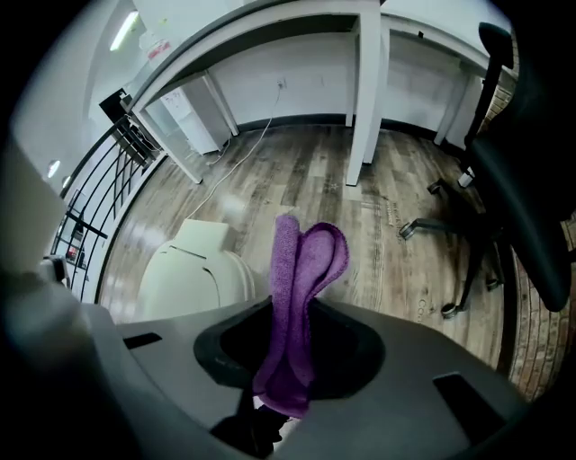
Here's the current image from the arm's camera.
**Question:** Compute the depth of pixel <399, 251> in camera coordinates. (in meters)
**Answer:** Approximately 0.460 m

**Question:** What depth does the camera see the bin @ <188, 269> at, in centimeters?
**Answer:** Approximately 14.3 cm

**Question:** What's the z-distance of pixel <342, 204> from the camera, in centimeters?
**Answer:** Approximately 60.4 cm

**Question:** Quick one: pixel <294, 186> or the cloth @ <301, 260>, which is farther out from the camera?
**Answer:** Pixel <294, 186>

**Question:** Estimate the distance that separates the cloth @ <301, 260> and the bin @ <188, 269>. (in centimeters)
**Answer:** Approximately 14.3 cm

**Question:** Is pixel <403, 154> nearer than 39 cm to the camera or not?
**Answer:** Nope

